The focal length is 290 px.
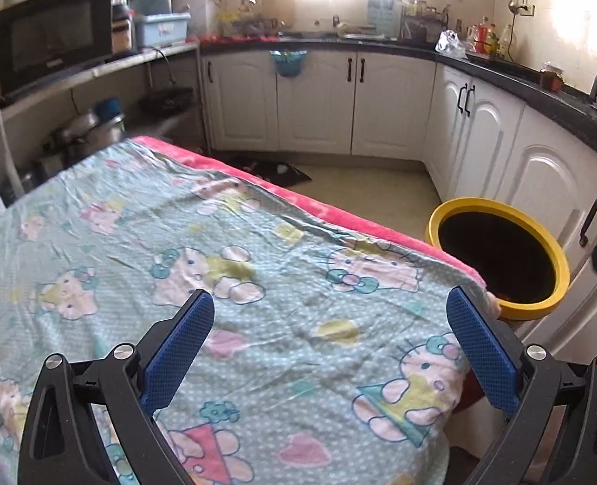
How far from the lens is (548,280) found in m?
0.35

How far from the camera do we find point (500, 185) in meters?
0.66

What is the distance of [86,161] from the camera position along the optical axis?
0.53 meters

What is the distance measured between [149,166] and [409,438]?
1.854 ft

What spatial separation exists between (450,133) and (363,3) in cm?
115.5

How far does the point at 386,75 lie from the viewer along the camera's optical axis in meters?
1.20

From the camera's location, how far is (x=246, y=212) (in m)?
0.37

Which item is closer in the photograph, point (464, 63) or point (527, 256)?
point (527, 256)

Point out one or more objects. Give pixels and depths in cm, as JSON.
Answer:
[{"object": "table", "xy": [95, 217], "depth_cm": 36.6}]

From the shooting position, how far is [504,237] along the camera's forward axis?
1.509ft

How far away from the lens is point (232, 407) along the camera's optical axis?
187mm

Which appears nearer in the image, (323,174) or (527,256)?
(527,256)

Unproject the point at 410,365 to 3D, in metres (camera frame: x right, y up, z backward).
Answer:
(0.089, -0.104, -0.208)

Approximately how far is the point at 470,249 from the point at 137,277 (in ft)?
1.90

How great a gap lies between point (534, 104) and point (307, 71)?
1114 millimetres

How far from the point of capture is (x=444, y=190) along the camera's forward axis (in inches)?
45.14

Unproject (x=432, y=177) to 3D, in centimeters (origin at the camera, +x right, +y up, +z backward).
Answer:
(67.9, 32.4, -131.5)

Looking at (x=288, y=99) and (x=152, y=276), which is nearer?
(x=152, y=276)
